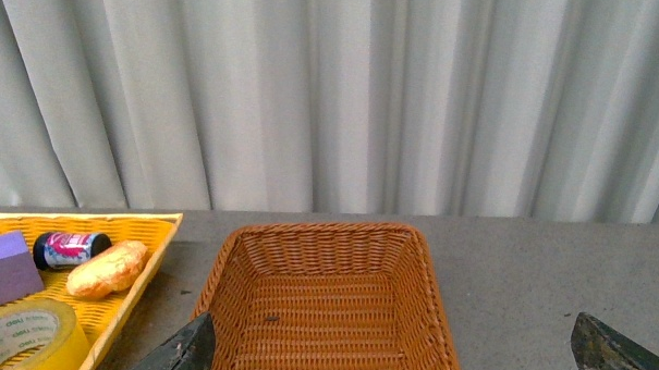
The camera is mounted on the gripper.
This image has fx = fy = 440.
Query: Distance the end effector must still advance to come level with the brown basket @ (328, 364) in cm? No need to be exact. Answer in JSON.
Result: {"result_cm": 23}
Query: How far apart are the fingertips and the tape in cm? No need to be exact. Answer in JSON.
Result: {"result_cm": 40}
